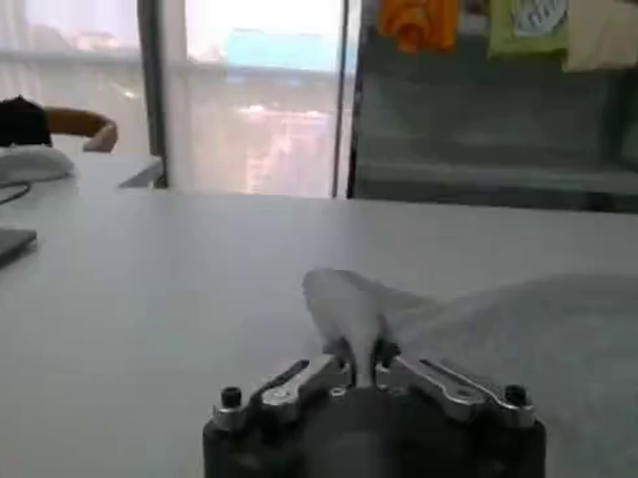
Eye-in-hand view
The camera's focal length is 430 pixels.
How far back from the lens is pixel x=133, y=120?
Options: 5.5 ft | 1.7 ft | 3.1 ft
5.5 ft
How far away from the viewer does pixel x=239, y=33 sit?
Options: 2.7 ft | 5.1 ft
5.1 ft
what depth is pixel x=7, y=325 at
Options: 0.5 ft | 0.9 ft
0.9 ft
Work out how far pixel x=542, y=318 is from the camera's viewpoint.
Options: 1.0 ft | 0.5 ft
1.0 ft
